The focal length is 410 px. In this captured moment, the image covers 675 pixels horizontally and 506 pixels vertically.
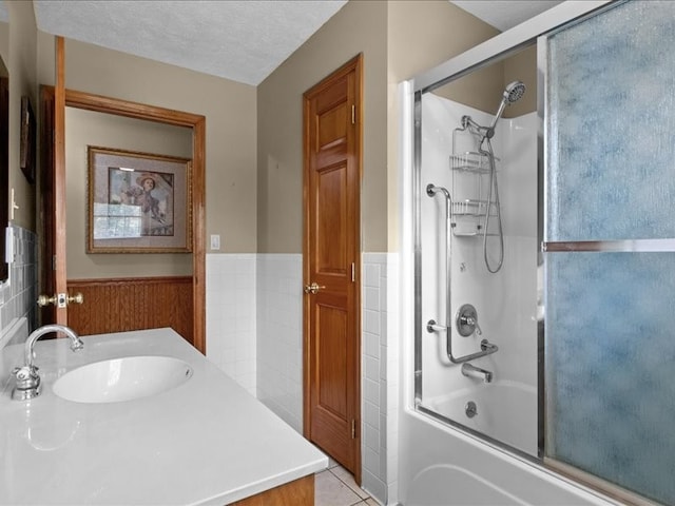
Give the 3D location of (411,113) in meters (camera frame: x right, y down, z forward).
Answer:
(0.35, -0.67, 1.97)

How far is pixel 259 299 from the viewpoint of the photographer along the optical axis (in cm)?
315

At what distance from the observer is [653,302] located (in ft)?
4.34

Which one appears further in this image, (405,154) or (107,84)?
(107,84)

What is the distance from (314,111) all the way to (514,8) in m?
1.22

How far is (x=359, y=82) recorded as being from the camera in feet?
6.82

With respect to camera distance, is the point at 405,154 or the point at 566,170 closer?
the point at 566,170

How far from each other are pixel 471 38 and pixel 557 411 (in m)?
1.97

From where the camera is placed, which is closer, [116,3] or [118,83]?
[116,3]

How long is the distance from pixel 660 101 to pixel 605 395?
0.97 meters

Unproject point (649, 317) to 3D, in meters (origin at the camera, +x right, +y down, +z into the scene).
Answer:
(1.01, 0.21, 1.34)

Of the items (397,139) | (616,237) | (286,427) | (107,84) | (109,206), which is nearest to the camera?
(286,427)

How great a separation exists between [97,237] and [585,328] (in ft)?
11.2

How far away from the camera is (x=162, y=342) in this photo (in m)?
1.65

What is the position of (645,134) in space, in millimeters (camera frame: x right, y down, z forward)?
(960, -369, 1289)

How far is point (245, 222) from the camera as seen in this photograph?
3.16m

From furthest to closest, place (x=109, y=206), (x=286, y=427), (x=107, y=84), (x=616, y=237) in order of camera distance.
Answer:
(x=109, y=206)
(x=107, y=84)
(x=616, y=237)
(x=286, y=427)

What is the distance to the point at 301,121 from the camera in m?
2.62

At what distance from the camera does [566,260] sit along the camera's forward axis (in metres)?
1.46

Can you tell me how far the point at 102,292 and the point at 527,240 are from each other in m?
3.16

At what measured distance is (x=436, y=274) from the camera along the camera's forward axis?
2.13 m

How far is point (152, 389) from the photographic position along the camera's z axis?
1.40 metres

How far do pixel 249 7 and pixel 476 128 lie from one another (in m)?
1.39
